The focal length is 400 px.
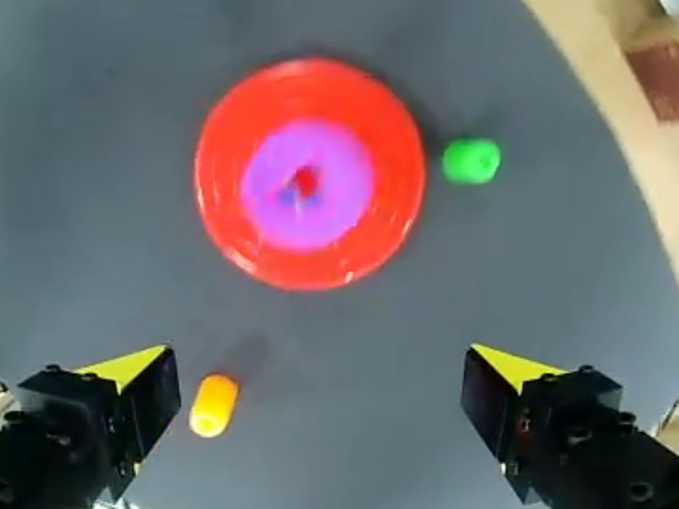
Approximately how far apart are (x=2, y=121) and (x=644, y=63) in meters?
1.521

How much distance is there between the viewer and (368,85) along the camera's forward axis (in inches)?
10.28

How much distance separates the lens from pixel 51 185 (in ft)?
0.921

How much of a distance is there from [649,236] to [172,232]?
461 millimetres

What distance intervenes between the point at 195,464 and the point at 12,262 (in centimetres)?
27.8

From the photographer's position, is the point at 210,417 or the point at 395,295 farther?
the point at 395,295

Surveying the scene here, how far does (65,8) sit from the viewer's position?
24.1 centimetres

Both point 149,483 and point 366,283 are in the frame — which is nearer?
point 366,283

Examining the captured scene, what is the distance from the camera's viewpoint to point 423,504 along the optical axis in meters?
0.396

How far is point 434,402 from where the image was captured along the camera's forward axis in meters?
0.354

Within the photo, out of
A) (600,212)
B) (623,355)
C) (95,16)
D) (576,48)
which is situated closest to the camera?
(95,16)

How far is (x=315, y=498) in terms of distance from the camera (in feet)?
1.253

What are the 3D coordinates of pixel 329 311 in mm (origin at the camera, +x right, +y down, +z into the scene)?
(-8, 47, 322)

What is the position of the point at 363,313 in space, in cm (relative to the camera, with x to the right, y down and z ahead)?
(1.9, 4.9, 32.4)

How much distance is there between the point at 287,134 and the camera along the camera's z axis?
26.8cm

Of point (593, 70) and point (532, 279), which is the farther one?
point (593, 70)

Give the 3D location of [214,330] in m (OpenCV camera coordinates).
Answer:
(-0.105, 0.066, 0.321)

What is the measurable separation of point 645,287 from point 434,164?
290 millimetres

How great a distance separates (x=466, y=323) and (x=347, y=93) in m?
0.215

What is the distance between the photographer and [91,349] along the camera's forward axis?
32.2 centimetres

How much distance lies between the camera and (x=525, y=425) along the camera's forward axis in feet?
0.244

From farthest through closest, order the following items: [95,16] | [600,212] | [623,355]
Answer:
[623,355] > [600,212] > [95,16]

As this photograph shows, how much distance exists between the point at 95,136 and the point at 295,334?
0.235 meters
